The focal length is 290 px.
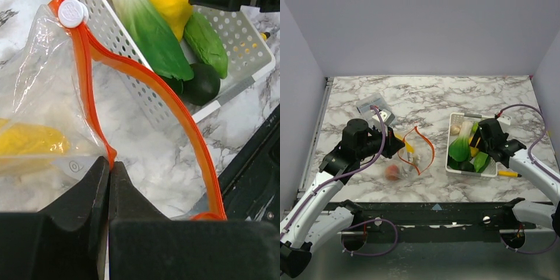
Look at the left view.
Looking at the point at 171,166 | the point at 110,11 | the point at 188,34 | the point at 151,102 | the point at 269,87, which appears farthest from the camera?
the point at 269,87

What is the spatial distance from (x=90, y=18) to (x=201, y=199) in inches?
12.15

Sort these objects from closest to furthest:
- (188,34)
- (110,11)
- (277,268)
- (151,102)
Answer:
(277,268), (110,11), (151,102), (188,34)

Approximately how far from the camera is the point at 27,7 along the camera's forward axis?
396 mm

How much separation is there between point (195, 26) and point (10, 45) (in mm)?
276

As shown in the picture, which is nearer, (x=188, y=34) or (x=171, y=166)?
(x=171, y=166)

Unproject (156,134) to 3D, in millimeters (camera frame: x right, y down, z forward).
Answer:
(24, -8, 429)

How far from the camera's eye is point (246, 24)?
1.468 ft

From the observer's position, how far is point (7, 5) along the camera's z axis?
38.5cm

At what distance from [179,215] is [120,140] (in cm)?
13.5

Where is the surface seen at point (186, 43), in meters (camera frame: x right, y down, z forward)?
(0.078, -0.163, 0.485)

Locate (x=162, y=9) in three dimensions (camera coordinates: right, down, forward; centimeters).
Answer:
(3.3, -18.9, 41.4)

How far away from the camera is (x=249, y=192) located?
471 millimetres

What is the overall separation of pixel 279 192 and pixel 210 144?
149 millimetres

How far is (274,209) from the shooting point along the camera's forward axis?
48.0 cm

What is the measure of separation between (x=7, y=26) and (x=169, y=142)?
0.927ft

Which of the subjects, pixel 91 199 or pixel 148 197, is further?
pixel 148 197

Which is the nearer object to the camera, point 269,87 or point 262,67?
point 262,67

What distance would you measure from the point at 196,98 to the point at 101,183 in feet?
1.040

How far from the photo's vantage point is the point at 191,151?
44.5 centimetres

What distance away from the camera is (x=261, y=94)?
1.753 ft

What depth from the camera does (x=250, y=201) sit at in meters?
0.468

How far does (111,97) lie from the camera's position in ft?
1.360
